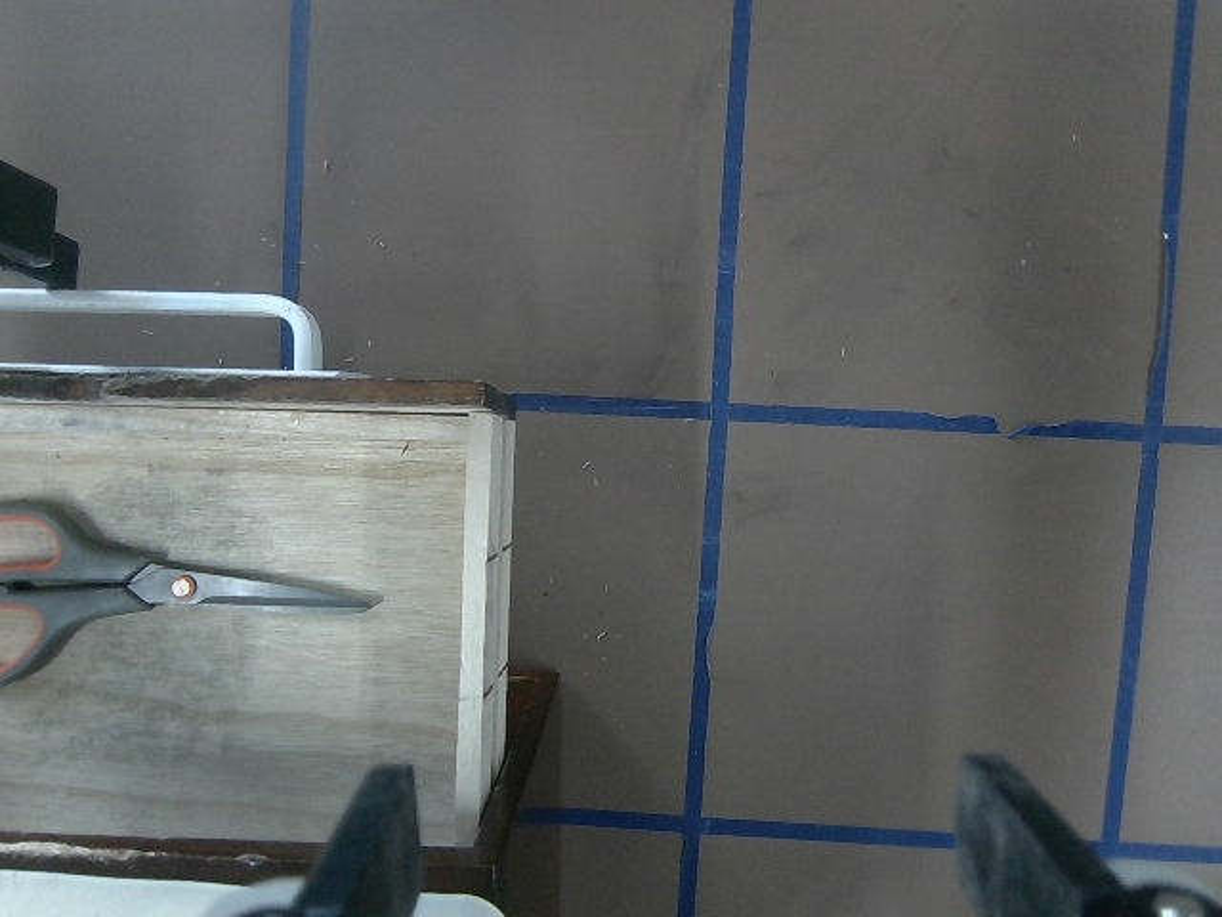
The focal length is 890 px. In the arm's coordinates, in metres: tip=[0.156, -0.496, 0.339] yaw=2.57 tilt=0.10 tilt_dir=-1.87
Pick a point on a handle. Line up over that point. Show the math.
Handle: pixel (107, 306)
Where the gripper would land: (659, 560)
Offset right in the picture: about -0.229 m
Offset up in the picture: about 0.126 m
Picture right, in the arm's axes = (cos(yaw), sin(yaw)) = (cos(2.57), sin(2.57)) = (-0.841, 0.541)
Picture up, in the arm's axes = (-sin(yaw), cos(yaw)) = (-0.541, -0.841)
Move = offset right * picture right + offset up * picture up = -0.229 * (-0.841, 0.541) + 0.126 * (-0.541, -0.841) = (0.124, -0.230) m
Goal = tip + move = (0.156, -0.496) + (0.124, -0.230) = (0.280, -0.726) m
Length of the move = sqrt(0.124^2 + (-0.230)^2) = 0.261 m
Lined up to begin with (within 0.02 m)? 0.261 >= 0.02, so no
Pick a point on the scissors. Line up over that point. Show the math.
Scissors: pixel (65, 577)
Where the gripper would land: (659, 560)
Offset right in the picture: about -0.256 m
Offset up in the picture: about 0.013 m
Picture right, in the arm's axes = (cos(yaw), sin(yaw)) = (cos(2.57), sin(2.57)) = (-0.841, 0.541)
Picture up, in the arm's axes = (-sin(yaw), cos(yaw)) = (-0.541, -0.841)
Move = offset right * picture right + offset up * picture up = -0.256 * (-0.841, 0.541) + 0.013 * (-0.541, -0.841) = (0.208, -0.149) m
Goal = tip + move = (0.156, -0.496) + (0.208, -0.149) = (0.364, -0.645) m
Length of the move = sqrt(0.208^2 + (-0.149)^2) = 0.256 m
Lined up to begin with (within 0.02 m)? 0.256 >= 0.02, so no
